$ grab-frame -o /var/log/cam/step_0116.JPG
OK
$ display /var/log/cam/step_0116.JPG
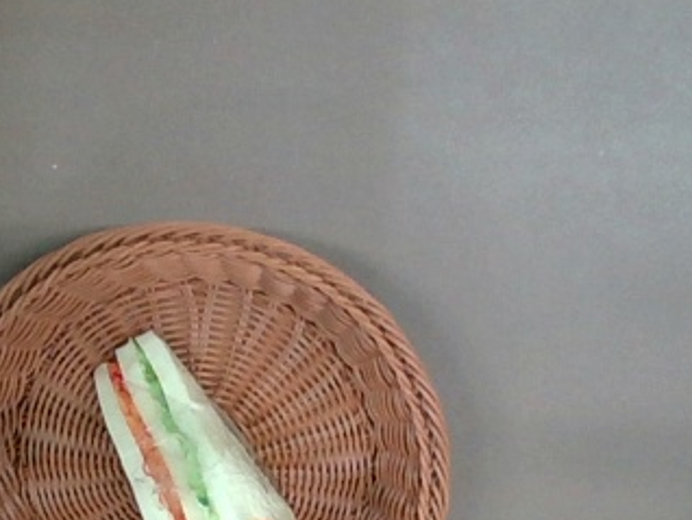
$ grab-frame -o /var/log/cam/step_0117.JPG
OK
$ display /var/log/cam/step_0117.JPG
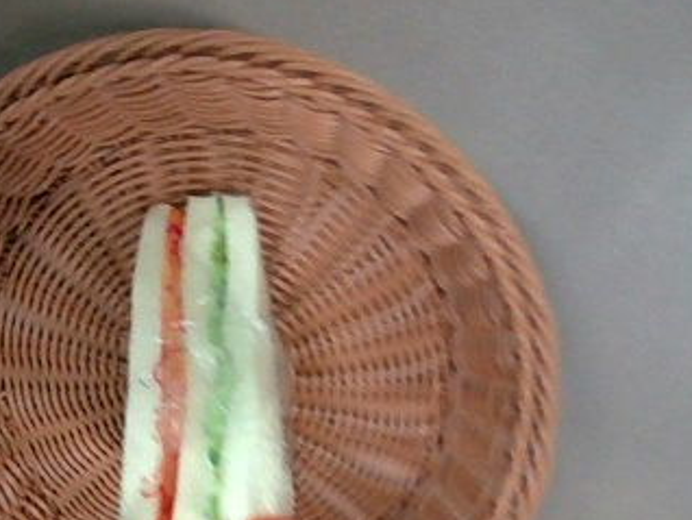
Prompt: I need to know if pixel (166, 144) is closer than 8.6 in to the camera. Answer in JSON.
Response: {"answer": false}

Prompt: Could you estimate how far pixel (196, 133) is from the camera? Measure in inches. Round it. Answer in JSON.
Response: {"answer_in": 14}

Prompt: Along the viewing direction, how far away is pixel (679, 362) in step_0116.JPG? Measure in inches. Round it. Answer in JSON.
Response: {"answer_in": 21}

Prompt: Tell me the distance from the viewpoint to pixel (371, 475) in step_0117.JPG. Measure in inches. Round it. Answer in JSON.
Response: {"answer_in": 15}

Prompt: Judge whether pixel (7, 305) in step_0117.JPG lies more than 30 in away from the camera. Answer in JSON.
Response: {"answer": false}

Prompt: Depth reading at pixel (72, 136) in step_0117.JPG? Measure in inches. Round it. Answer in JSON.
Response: {"answer_in": 14}

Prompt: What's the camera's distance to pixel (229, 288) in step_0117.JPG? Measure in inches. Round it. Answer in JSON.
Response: {"answer_in": 13}

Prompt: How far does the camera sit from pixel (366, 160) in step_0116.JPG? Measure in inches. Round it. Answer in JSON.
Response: {"answer_in": 20}

